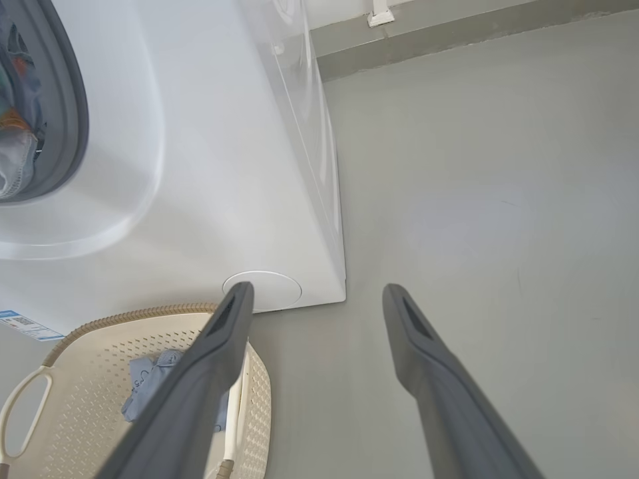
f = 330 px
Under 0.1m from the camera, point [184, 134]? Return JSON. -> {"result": false}
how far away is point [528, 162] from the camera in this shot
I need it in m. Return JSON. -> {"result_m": 0.553}
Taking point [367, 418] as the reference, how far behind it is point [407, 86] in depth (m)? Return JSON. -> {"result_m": 0.439}
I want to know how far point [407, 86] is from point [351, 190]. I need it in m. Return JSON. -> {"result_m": 0.378}
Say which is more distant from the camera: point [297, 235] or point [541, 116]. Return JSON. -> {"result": "point [541, 116]"}
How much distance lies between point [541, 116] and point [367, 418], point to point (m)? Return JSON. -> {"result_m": 0.622}
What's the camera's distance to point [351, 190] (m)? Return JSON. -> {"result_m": 0.618}
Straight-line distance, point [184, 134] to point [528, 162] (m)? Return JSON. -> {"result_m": 0.548}
